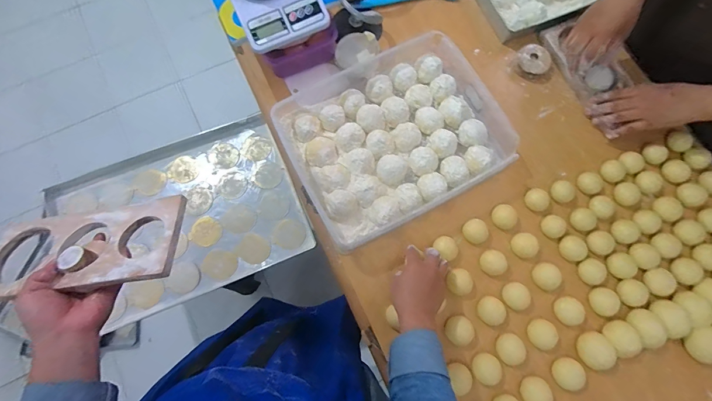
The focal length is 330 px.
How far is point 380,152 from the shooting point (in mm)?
596

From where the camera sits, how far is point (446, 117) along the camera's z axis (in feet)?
2.02

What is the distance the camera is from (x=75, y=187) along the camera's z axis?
86.5 cm

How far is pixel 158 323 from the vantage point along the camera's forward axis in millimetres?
1244

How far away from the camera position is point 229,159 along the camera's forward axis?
2.965 ft

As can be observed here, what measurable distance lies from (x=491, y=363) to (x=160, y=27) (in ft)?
7.19

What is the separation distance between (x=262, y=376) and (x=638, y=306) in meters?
0.60

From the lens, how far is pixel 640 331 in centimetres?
52.3

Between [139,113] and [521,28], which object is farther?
[139,113]

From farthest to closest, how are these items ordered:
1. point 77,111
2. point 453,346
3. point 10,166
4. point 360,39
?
1. point 77,111
2. point 10,166
3. point 360,39
4. point 453,346

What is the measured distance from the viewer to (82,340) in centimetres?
36.5

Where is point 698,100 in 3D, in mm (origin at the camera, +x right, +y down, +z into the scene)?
(557, -162, 533)

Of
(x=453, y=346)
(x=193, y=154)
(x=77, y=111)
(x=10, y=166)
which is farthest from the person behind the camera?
(x=77, y=111)

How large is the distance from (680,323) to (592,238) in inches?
6.86

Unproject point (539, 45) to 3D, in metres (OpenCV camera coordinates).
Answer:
(0.365, -0.308, 0.651)

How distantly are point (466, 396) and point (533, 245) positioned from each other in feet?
0.88

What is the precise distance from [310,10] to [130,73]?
5.526ft

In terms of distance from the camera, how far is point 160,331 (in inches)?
49.55

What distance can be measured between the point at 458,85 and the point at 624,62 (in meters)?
0.35

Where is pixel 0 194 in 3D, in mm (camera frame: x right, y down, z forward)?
(-1549, -24, 1424)

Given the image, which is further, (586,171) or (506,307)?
(586,171)

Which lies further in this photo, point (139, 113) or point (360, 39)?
point (139, 113)

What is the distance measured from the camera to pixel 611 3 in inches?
21.45
